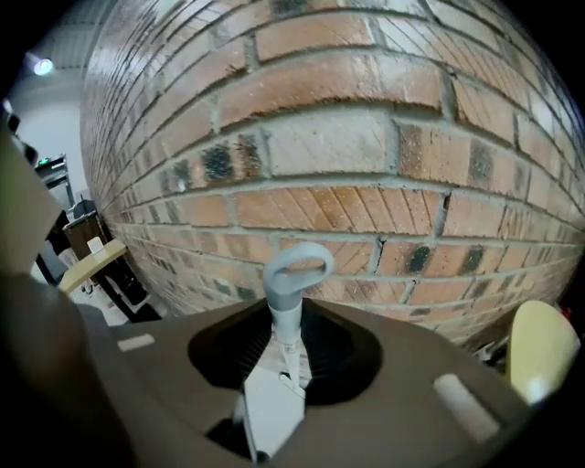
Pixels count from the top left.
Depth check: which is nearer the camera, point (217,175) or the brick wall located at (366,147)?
brick wall located at (366,147)
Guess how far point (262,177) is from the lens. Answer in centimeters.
14.2
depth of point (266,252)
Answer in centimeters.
19.0
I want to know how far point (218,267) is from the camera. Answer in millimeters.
247
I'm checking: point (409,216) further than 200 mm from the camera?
no
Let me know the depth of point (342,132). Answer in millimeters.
101
